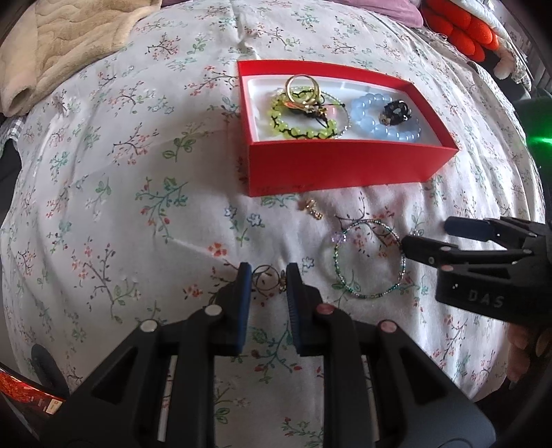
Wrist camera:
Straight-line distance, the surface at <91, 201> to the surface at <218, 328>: 171 mm.
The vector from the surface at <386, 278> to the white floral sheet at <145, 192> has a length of 197 mm.
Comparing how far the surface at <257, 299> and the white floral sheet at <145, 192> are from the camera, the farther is the white floral sheet at <145, 192>.
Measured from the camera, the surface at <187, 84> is 185 mm away.
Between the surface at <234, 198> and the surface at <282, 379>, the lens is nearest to the surface at <282, 379>.
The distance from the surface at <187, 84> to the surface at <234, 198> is 148 mm.
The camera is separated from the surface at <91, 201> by 145 mm.
